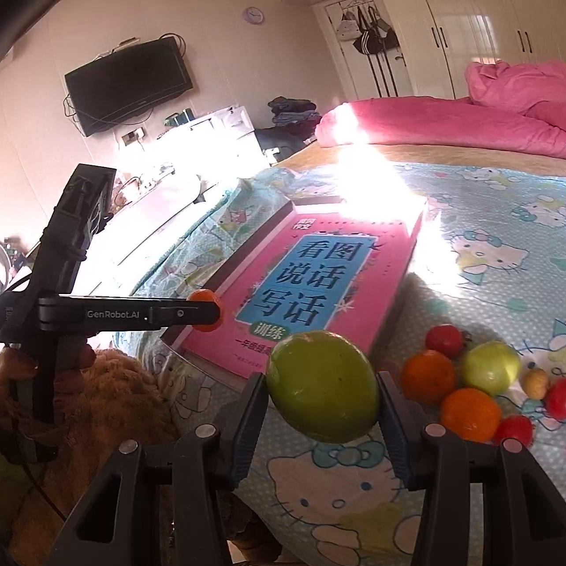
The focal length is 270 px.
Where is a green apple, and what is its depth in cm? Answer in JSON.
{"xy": [323, 385], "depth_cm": 9.5}
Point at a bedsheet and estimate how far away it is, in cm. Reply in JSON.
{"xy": [550, 267], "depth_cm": 21.7}
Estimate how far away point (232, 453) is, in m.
0.07
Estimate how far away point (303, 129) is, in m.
1.73
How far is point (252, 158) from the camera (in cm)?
144.7
